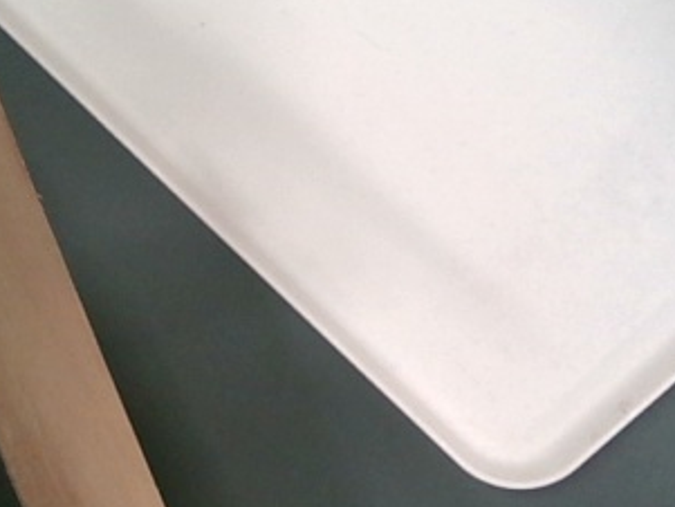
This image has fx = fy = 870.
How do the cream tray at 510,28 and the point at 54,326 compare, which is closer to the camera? the point at 54,326
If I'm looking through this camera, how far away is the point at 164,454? about 41.6 cm
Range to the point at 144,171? about 39.1 cm
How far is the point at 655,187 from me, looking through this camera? about 34.5 cm
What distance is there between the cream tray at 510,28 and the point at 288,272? about 13.9 cm
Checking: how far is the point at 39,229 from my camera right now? about 22.1 cm
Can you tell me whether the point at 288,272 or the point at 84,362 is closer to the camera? the point at 84,362
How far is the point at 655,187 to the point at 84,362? about 23.7 cm
